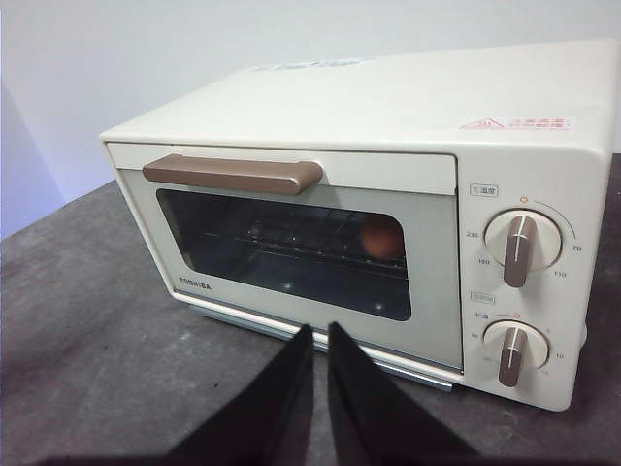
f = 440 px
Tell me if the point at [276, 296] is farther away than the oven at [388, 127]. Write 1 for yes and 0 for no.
1
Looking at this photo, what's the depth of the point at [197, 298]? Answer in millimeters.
About 435 millimeters.
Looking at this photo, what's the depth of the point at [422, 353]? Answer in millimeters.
Roughly 314 millimeters.
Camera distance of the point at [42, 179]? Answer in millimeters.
The camera is 1251 millimeters from the point at [42, 179].
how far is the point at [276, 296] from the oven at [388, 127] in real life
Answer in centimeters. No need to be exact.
That's roughly 19 centimeters.
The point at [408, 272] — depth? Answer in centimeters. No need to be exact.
Around 28 centimeters.
